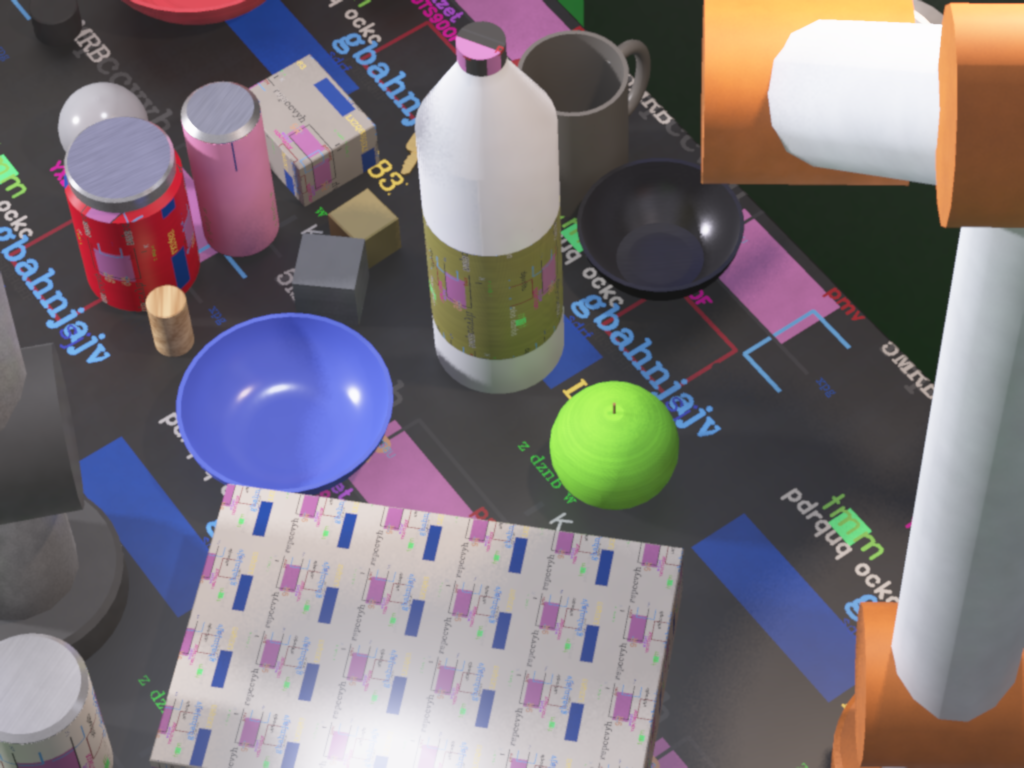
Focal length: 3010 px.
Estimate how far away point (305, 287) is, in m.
2.030
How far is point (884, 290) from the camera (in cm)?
251.1
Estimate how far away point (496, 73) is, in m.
1.798
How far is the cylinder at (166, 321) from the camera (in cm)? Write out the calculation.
Physical span ≈ 2.6 cm
Edge pixels: (151, 325), (189, 316)
Apparent span = √((189 - 151)² + (325 - 316)²) = 39 px
Distance = focal length · physical span / apparent span = 3010 · 2.6 / 39 = 200.7 cm
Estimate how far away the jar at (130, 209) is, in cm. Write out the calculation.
Physical span ≈ 12.2 cm
Edge pixels: (108, 119), (151, 291)
Apparent span = √((151 - 108)² + (291 - 119)²) = 177 px
Distance = focal length · physical span / apparent span = 3010 · 12.2 / 177 = 207.5 cm
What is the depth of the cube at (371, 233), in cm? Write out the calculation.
Physical span ≈ 4.8 cm
Edge pixels: (343, 205), (391, 253)
Apparent span = √((391 - 343)² + (253 - 205)²) = 68 px
Distance = focal length · physical span / apparent span = 3010 · 4.8 / 68 = 212.5 cm
